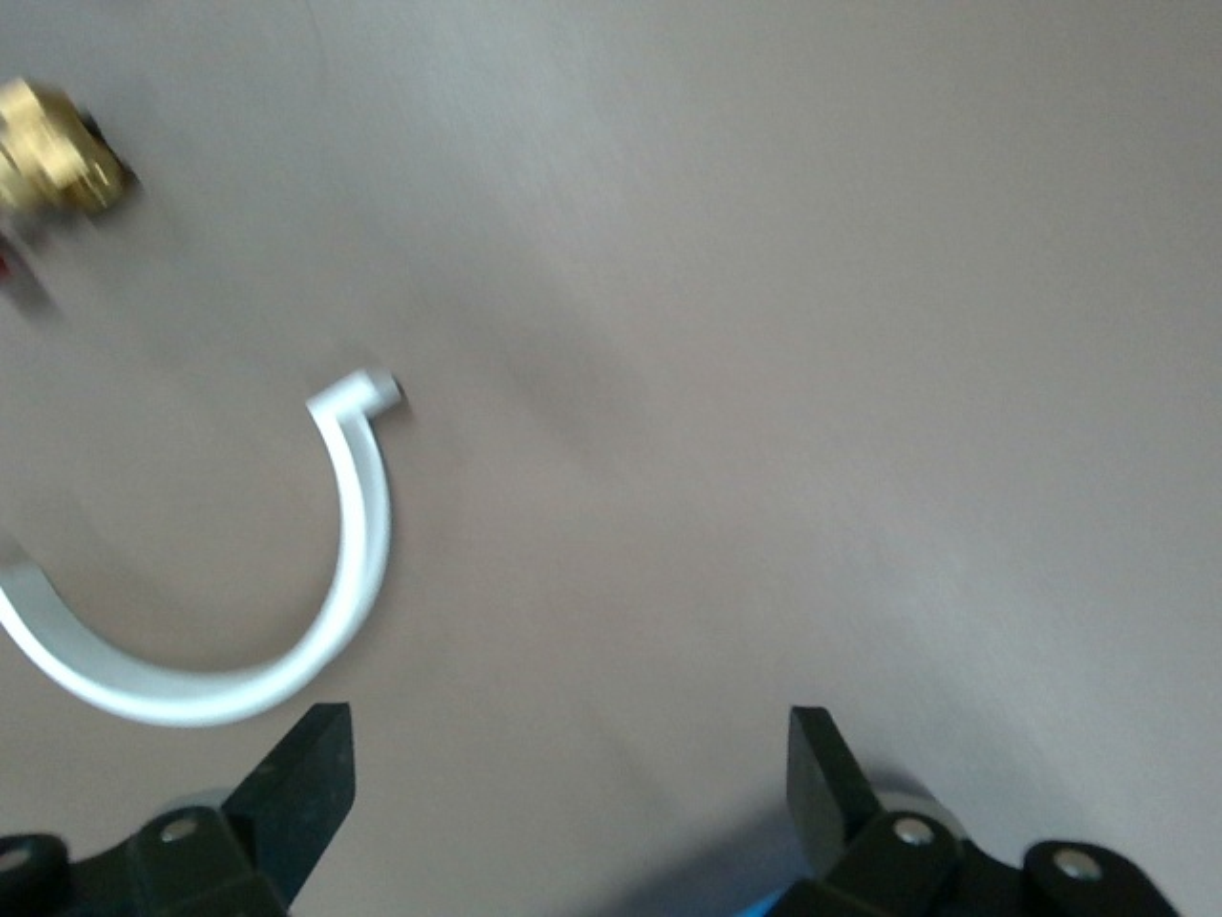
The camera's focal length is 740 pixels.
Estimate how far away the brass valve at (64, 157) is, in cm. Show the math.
Actual size ≈ 4.0 cm
Edges: (64, 96), (64, 209)
Apparent size = 209 - 96 = 113 px
Depth = focal length * actual size / apparent size = 740 * 4.0 / 113 = 26.2 cm
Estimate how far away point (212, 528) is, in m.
0.301
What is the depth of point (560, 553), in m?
0.293
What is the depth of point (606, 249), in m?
0.277
